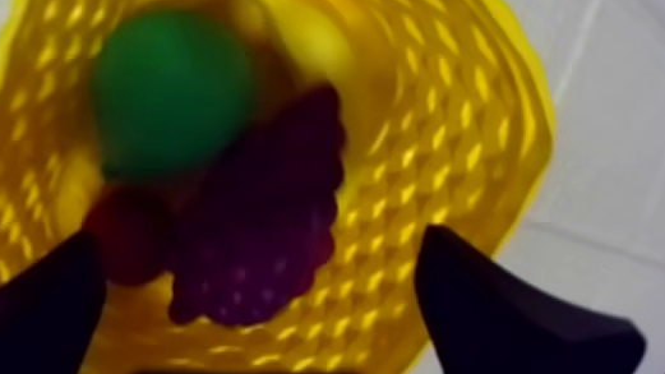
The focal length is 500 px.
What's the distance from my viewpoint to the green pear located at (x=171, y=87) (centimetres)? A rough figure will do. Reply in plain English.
Seen from the camera, the green pear located at (x=171, y=87) lies at a depth of 17 centimetres.
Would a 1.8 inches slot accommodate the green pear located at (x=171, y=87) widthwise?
No.
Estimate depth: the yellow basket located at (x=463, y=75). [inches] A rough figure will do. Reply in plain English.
The yellow basket located at (x=463, y=75) is at a depth of 7 inches.
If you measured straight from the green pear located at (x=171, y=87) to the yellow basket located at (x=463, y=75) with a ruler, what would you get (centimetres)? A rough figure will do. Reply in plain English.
The green pear located at (x=171, y=87) and the yellow basket located at (x=463, y=75) sit about 11 centimetres from each other.
